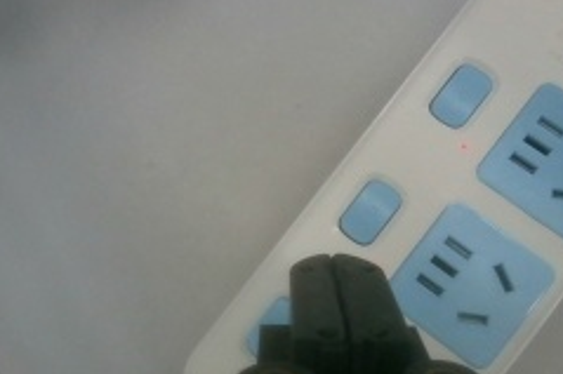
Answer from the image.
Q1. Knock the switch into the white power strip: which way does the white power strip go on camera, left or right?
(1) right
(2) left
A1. 1

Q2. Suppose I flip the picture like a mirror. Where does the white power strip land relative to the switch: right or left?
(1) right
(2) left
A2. 2

